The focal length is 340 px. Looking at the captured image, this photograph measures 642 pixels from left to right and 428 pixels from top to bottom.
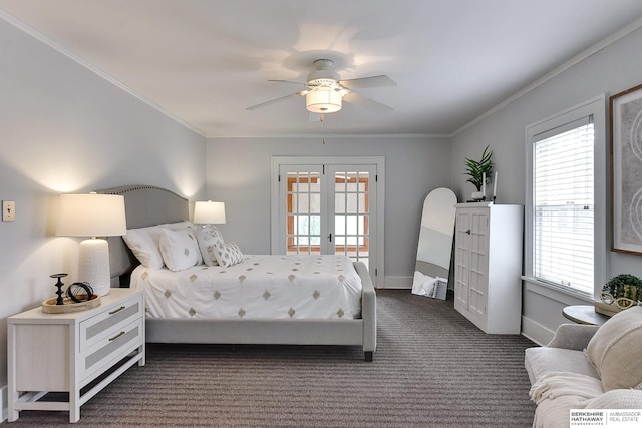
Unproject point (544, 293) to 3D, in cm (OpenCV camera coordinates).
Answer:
(200, 71, 305)

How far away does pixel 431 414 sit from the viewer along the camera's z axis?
209 centimetres

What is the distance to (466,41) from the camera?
7.74 feet

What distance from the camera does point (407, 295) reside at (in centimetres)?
502

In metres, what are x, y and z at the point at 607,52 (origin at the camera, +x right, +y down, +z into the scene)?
(1.99, -1.12, 2.37)

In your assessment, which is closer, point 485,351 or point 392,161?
point 485,351

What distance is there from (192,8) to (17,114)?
1287 mm

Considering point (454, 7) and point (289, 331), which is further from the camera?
point (289, 331)

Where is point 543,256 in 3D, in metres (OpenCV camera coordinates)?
(2.03, 0.39, 3.11)

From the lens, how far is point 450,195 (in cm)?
508

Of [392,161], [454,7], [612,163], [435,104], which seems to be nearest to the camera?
[454,7]

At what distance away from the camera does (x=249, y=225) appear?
5484 millimetres

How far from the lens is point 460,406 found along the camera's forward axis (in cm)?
218

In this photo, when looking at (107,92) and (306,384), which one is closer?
(306,384)

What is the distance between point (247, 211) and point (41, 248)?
128 inches

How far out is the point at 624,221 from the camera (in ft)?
7.29

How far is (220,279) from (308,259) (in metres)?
1.11

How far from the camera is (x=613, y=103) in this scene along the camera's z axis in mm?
2301

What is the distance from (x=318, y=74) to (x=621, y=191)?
2229 millimetres

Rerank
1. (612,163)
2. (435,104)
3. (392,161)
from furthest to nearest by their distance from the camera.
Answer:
1. (392,161)
2. (435,104)
3. (612,163)

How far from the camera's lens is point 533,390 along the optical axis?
1.54 m

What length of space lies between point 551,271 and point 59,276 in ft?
12.2

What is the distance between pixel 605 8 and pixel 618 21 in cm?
25
